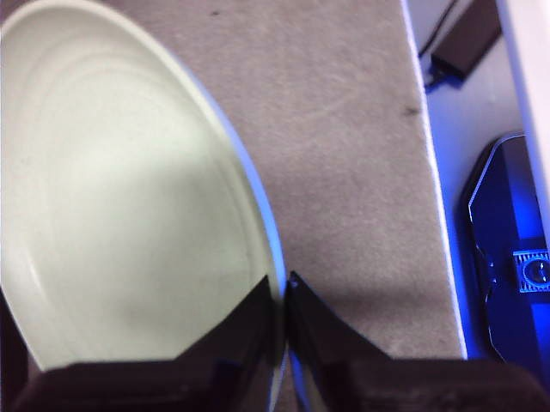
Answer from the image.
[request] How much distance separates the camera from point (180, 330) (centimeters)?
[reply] 18.0 cm
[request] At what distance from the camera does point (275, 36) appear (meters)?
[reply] 0.267 m
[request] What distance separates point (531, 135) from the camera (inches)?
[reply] 8.3 in
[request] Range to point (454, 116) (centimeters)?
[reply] 96.0 cm
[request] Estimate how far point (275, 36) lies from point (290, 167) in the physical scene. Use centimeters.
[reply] 9.2 cm
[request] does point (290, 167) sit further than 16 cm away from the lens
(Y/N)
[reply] Y
